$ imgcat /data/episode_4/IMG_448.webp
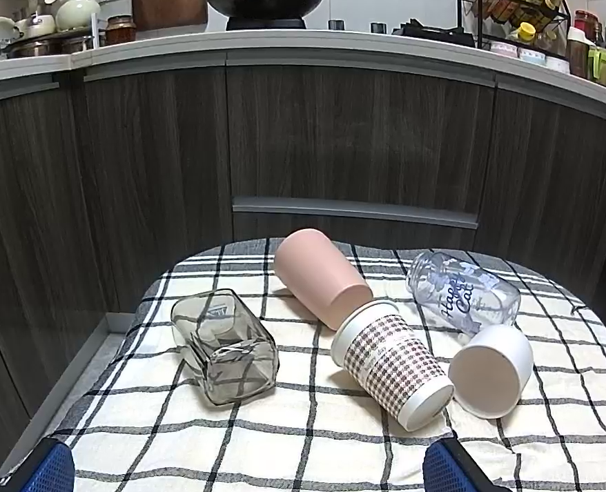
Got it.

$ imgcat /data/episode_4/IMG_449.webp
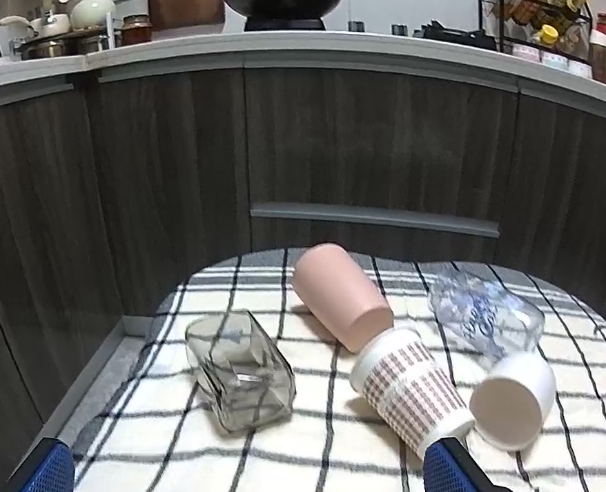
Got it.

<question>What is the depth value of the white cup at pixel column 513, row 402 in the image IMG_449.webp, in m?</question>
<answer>about 0.288 m</answer>
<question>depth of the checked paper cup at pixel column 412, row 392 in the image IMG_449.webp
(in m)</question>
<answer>about 0.291 m</answer>
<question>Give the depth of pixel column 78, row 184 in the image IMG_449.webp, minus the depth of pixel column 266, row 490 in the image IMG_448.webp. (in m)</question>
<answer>0.640 m</answer>
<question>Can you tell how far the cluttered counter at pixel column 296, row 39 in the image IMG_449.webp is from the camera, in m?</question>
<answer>about 0.798 m</answer>
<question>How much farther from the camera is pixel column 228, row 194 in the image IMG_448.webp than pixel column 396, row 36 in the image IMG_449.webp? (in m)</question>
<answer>0.209 m</answer>
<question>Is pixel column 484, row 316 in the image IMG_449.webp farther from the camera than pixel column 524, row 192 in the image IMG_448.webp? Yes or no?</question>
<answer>no</answer>
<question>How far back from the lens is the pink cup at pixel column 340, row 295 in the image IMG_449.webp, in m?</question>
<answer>about 0.410 m</answer>
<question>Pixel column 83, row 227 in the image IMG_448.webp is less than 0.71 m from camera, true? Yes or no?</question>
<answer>no</answer>
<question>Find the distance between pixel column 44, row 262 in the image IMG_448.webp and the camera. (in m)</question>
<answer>about 0.815 m</answer>
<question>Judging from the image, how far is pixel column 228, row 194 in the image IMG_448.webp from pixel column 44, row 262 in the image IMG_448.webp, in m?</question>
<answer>about 0.454 m</answer>
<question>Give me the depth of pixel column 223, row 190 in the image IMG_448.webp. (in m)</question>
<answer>about 0.983 m</answer>
